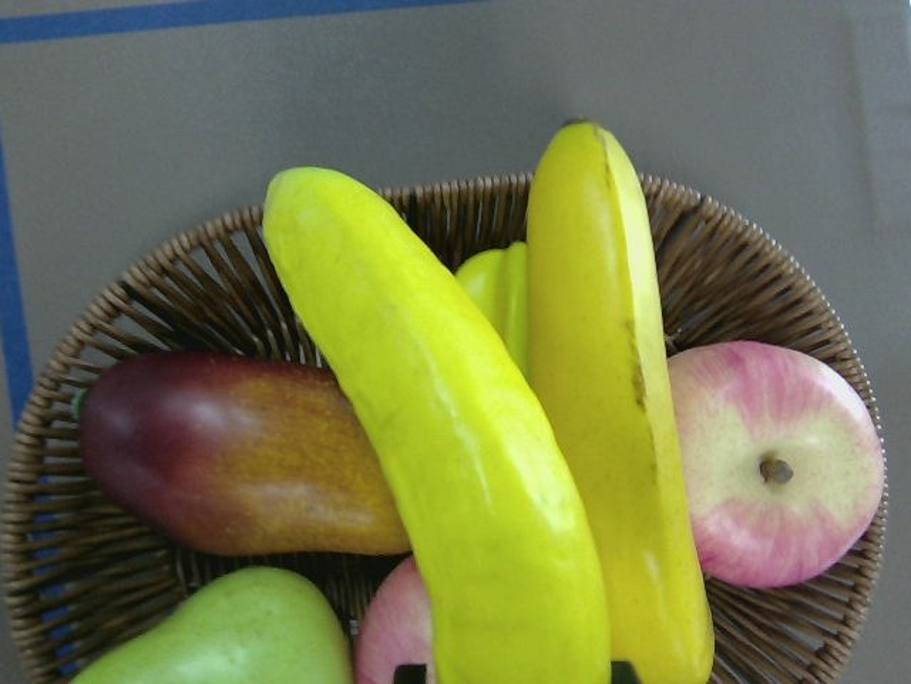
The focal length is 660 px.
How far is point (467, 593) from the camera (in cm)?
14.1
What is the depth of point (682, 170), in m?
0.291
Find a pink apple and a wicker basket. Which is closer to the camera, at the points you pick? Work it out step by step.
Pink apple: at (779, 441), depth ~ 20.4 cm
Wicker basket: at (90, 577), depth ~ 23.6 cm
Depths: 20.4 < 23.6
Closer: pink apple
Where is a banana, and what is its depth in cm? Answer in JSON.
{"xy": [595, 331], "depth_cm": 18.1}
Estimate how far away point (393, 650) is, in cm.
19.7
